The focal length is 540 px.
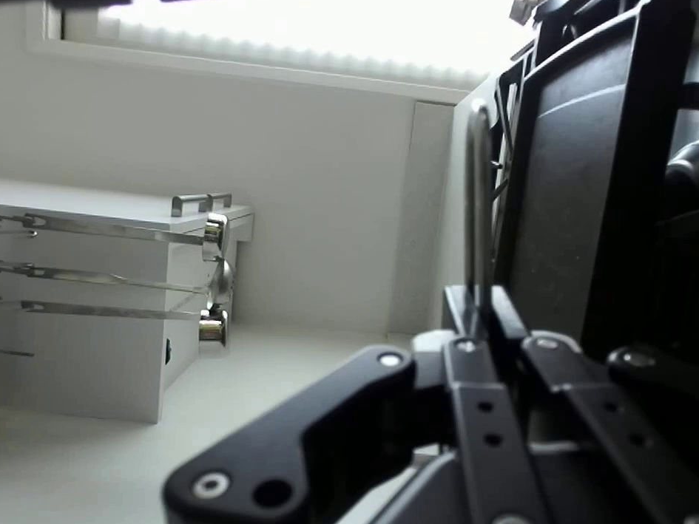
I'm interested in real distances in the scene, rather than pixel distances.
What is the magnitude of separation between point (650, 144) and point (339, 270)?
4.052 ft

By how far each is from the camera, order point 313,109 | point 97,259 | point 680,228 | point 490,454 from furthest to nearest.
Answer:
point 313,109 > point 97,259 > point 680,228 > point 490,454

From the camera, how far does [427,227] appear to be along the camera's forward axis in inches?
58.48

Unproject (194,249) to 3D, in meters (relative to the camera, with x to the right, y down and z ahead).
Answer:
(-0.227, -0.018, 0.806)

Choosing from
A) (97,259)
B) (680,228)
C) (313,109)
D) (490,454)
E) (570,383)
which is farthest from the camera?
(313,109)

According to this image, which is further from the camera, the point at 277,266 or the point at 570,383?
the point at 277,266

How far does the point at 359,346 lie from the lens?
1400mm

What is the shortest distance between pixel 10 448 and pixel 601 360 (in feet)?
2.642

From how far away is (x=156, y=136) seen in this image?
4.840 ft

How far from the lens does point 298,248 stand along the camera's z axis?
1502 millimetres

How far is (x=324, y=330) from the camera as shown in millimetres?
1509

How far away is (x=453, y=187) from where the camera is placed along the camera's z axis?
132.1cm

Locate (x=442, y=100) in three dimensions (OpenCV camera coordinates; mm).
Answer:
(253, -438, 1464)

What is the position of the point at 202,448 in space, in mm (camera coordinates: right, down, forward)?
(-220, 280, 821)

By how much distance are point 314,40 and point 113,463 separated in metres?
1.208

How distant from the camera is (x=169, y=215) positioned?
3.106ft

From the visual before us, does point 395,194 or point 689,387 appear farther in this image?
point 395,194

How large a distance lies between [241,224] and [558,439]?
4.421 ft

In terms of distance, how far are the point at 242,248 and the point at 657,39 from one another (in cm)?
130.8

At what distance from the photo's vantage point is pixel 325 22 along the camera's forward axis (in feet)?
5.015

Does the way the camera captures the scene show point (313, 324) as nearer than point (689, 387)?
No

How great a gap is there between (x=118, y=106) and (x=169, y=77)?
15.6 centimetres

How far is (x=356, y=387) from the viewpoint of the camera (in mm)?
108
